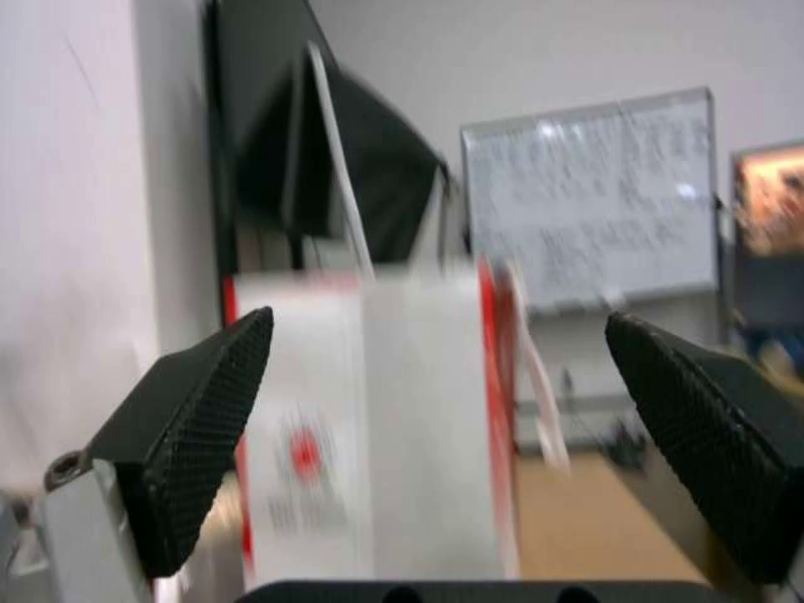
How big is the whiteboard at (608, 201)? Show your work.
Real size ≈ 143.2 cm
Edges: (470, 221), (713, 187)
Size in the image = sqrt((713 - 470)^2 + (221 - 187)^2) = 245 px
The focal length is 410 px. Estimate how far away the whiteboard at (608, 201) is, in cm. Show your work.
Distance = focal length * real size / size in the image = 410 * 143.2 / 245 = 239.6 cm
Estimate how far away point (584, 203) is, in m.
2.43
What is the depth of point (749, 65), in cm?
240.3
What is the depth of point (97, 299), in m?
0.81
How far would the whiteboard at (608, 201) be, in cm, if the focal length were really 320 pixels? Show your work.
Distance = focal length * real size / size in the image = 320 * 143.2 / 245 = 187.0 cm
